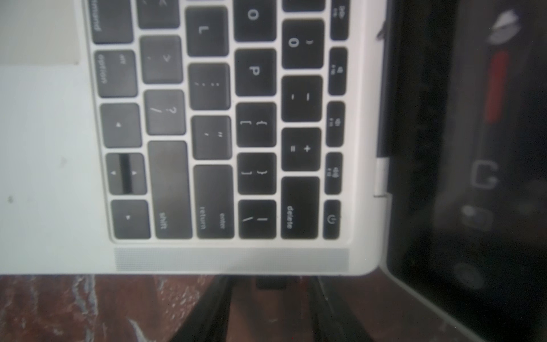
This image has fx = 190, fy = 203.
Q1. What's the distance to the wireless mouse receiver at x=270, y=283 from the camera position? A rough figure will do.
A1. 4 inches.

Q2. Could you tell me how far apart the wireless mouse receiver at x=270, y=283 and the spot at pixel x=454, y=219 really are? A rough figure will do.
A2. 3 inches.

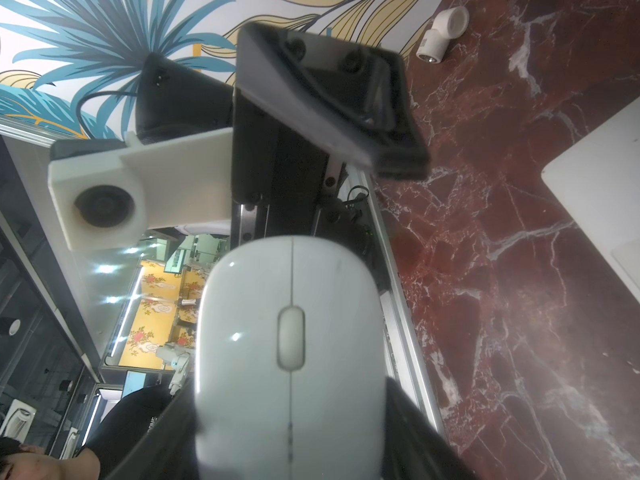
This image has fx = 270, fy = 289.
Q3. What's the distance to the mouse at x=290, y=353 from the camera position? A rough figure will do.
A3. 3 inches.

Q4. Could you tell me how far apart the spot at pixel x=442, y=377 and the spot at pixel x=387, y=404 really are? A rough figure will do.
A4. 11 inches.

